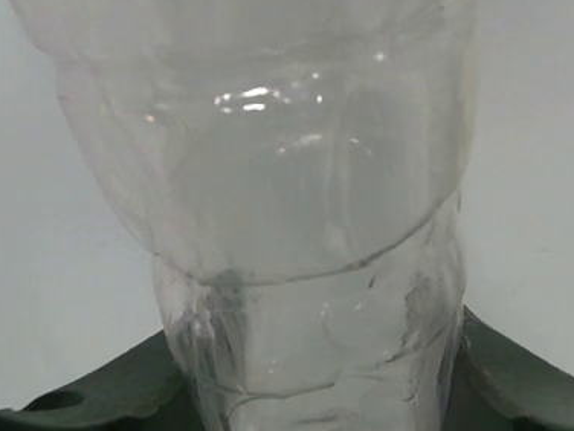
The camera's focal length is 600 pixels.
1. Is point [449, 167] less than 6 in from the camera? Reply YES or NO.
NO
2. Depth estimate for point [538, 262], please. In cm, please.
Roughly 23.9 cm.
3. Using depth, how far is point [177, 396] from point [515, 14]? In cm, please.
~22.7 cm
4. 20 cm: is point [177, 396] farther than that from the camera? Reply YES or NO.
NO
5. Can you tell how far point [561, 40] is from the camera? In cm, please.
Depth: 23.7 cm.
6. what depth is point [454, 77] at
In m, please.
It's roughly 0.265 m from the lens.
